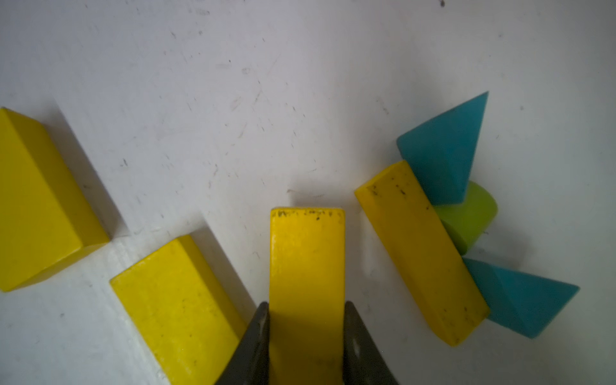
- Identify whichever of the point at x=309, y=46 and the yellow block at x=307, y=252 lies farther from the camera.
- the point at x=309, y=46
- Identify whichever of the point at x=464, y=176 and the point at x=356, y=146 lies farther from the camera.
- the point at x=356, y=146
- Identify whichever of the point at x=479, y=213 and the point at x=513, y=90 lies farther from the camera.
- the point at x=513, y=90
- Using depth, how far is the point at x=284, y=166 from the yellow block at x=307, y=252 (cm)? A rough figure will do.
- approximately 5 cm
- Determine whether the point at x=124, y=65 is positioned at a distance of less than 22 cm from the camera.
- yes
